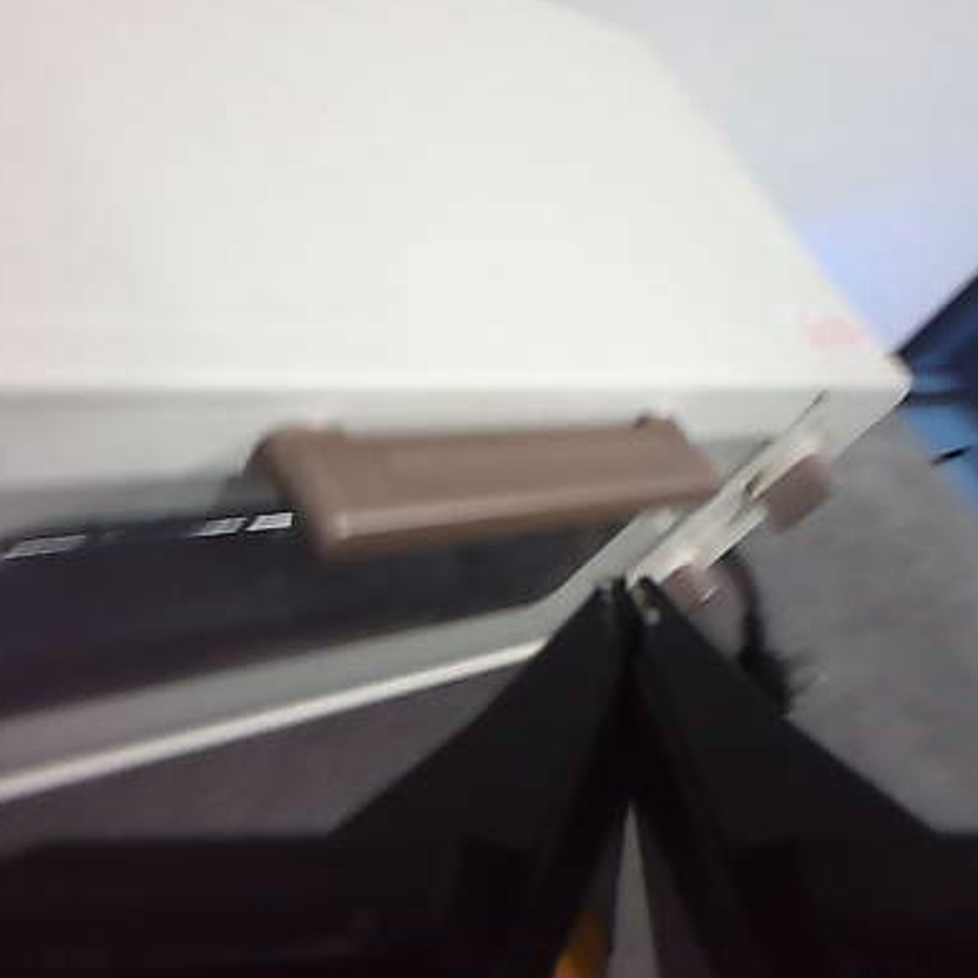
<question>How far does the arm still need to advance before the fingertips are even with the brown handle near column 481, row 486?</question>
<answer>5.0 inches</answer>
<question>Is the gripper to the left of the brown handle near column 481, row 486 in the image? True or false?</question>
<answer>false</answer>
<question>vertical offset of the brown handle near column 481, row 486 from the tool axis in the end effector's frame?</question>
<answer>1.6 inches down</answer>
